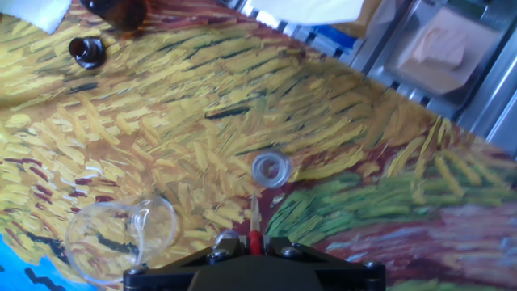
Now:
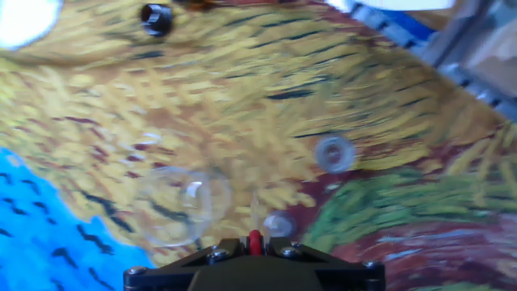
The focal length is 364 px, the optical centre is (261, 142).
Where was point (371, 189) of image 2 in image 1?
[314, 198]
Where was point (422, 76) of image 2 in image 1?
[352, 82]
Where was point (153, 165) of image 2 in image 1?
[97, 198]
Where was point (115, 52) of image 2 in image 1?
[50, 89]
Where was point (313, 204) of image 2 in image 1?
[259, 219]
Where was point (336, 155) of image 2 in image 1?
[275, 169]
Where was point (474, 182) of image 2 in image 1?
[412, 180]
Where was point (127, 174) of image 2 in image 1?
[71, 210]
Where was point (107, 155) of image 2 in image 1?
[49, 193]
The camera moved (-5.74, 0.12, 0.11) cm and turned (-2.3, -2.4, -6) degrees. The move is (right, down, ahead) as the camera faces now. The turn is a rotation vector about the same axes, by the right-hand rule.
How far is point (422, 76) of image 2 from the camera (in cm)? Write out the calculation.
In image 1: (352, 82)
Lens distortion: small
Without the rotation = (352, 82) rotated by (2.3, 2.4, 6) degrees = (376, 77)
Parallax in x = 376 - 422 = -46 px
Pixels from centre = 376 - 261 = 115 px
Depth = (focal length × move right - pixels from centre × move ahead) / parallax = (364 × (-5.74) - 115 × 0.11) / (-46) = (-2089.36 - 12.65) / (-46) = -2102.01 / (-46) = 45.7 cm
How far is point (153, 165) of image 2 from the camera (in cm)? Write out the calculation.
In image 1: (97, 198)
Lens distortion: small
Without the rotation = (97, 198) rotated by (2.3, 2.4, 6) degrees = (112, 166)
Parallax in x = 112 - 153 = -41 px
Pixels from centre = 112 - 261 = -149 px
Depth = (focal length × move right - pixels from centre × move ahead) / parallax = (364 × (-5.74) - (-149) × 0.11) / (-41) = (-2089.36 - (-16.39)) / (-41) = -2072.97 / (-41) = 50.6 cm
